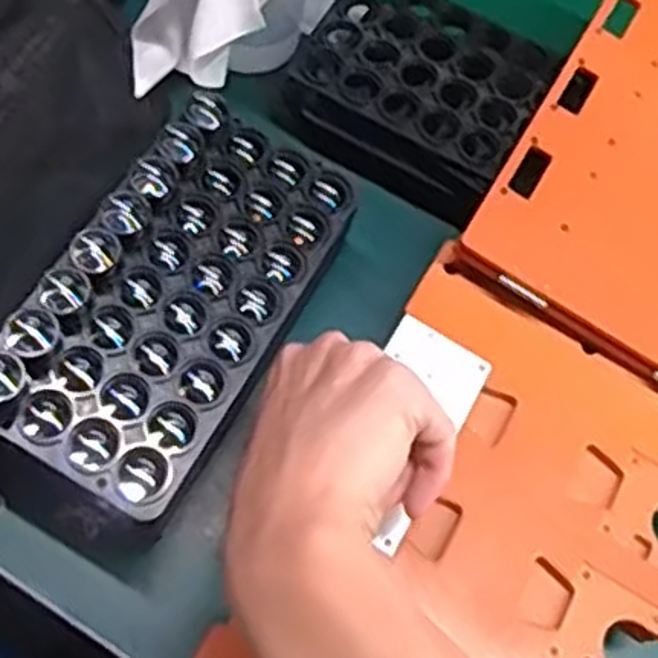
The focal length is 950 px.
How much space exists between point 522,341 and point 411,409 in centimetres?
12.6

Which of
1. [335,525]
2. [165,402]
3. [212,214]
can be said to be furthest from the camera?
[212,214]

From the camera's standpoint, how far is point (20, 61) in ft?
1.634

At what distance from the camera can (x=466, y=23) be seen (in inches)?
21.27

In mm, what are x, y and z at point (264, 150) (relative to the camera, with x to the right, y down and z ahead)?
(-32, -89, 467)

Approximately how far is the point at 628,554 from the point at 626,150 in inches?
7.90

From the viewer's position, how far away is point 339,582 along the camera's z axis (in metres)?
0.312

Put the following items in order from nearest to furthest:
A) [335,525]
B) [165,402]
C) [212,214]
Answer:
1. [335,525]
2. [165,402]
3. [212,214]

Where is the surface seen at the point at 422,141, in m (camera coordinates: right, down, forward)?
(0.048, -0.099, 0.502)

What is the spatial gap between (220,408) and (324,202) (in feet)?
0.390

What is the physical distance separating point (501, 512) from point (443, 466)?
6.0 cm

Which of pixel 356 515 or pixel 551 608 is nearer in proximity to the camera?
pixel 356 515

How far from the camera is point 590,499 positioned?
0.445m

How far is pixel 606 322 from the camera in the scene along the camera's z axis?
0.468 meters

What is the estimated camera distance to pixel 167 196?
0.445 m

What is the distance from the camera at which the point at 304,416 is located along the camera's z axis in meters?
0.362

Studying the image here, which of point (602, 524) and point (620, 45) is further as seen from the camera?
point (620, 45)

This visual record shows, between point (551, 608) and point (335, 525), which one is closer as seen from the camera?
point (335, 525)

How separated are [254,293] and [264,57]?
17.4 centimetres

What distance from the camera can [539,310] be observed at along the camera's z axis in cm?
47.4

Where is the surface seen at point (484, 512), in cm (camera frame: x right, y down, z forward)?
(6.7, 8.0, 43.3)

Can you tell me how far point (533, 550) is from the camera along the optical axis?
430 millimetres

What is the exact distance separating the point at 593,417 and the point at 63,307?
249 millimetres
